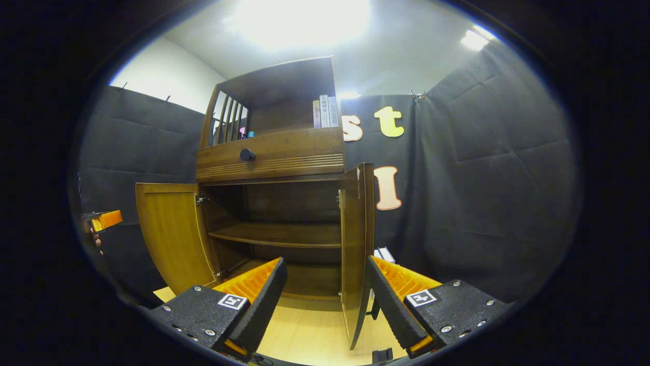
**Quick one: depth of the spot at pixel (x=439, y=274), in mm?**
590 mm or so.

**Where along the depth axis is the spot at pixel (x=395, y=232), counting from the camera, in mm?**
1025 mm, roughly.

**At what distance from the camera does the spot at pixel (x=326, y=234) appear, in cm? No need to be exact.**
It's 55 cm away.

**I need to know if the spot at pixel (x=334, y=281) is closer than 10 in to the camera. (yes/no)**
no

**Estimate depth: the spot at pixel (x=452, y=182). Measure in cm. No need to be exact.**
Around 67 cm.

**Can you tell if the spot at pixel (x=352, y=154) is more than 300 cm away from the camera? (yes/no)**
no

